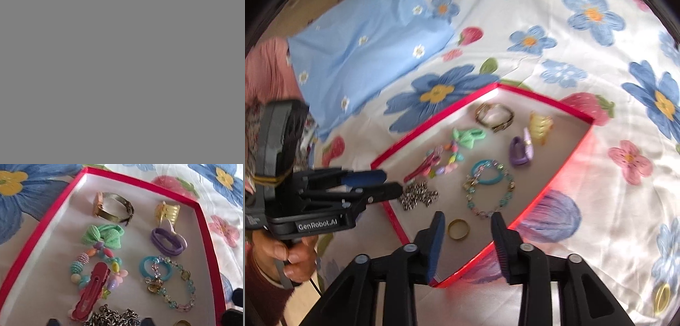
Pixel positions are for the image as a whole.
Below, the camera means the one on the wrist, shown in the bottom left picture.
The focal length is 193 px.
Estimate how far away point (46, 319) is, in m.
0.174
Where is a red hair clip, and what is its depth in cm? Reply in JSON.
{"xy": [91, 296], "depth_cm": 18.2}
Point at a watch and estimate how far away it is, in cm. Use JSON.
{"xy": [112, 209], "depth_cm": 28.6}
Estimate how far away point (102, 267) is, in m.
0.190
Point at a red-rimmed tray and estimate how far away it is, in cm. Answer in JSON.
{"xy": [33, 242], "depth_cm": 19.9}
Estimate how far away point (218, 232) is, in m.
0.322
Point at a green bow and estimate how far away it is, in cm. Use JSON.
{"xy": [103, 236], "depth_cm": 23.6}
